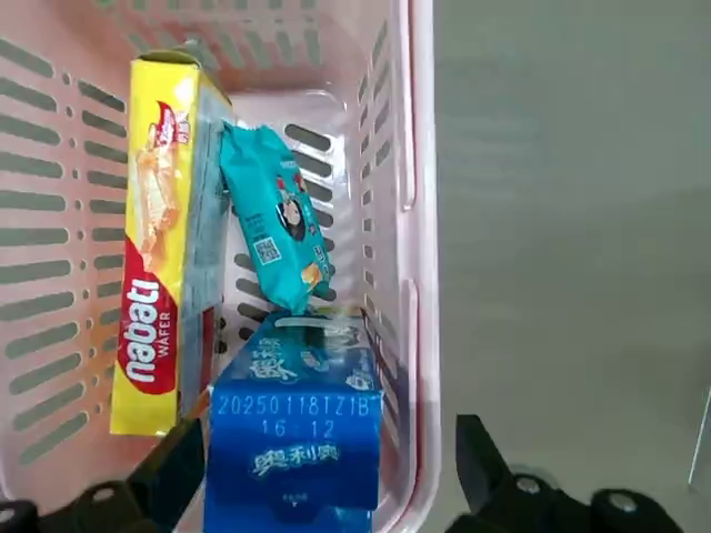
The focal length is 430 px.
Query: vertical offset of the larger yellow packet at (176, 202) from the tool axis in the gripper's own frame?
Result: 8.0 cm up
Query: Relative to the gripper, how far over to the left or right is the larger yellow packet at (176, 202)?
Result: 8.3 cm left
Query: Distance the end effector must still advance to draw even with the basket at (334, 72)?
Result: Roughly 15.0 cm
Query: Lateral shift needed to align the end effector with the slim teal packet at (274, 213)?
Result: 4.2 cm left
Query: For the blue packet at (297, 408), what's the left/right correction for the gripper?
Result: 1.1 cm left
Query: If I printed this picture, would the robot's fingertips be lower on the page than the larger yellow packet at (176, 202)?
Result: Yes
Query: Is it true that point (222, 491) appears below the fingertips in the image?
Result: Yes
